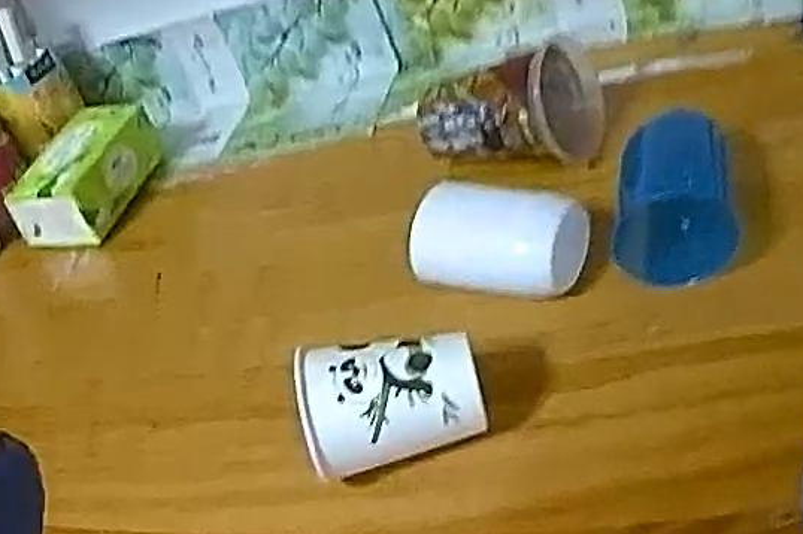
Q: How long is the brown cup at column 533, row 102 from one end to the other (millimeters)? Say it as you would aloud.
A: one hundred twenty-five millimetres
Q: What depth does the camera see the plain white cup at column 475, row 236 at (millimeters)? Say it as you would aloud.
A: five hundred six millimetres
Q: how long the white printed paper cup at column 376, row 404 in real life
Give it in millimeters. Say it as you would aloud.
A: eighty-four millimetres
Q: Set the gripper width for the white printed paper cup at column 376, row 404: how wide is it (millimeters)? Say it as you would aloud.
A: fifty-seven millimetres
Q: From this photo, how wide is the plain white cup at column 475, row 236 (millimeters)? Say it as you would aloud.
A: fifty-seven millimetres
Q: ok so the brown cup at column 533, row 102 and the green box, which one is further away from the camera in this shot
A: the green box
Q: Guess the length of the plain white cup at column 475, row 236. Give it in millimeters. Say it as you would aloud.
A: one hundred millimetres
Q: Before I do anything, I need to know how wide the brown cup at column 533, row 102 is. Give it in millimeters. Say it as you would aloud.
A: sixty-five millimetres
